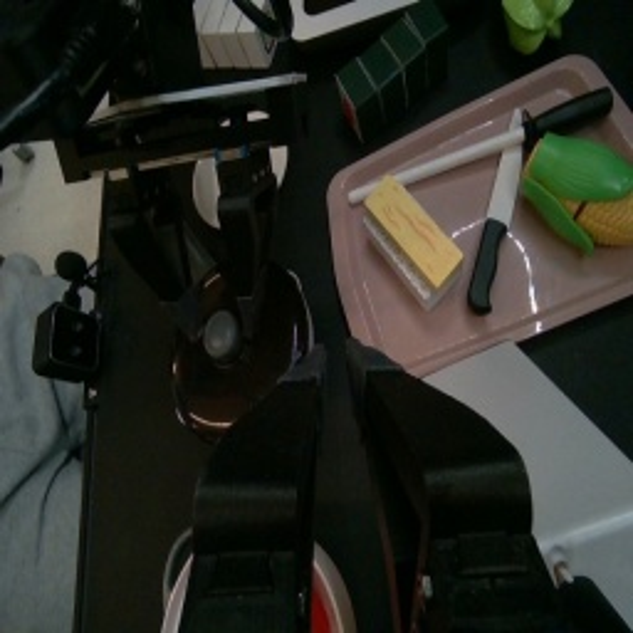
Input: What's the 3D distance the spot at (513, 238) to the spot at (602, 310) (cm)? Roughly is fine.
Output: 7 centimetres or so.
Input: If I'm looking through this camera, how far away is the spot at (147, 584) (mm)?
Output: The depth is 323 millimetres.
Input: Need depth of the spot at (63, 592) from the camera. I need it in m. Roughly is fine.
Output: About 0.59 metres.
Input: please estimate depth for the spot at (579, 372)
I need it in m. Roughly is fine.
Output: I'd estimate 0.26 metres.
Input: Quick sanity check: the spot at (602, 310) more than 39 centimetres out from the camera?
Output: No
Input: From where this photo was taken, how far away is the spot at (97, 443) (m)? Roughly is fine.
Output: 0.38 metres from the camera.
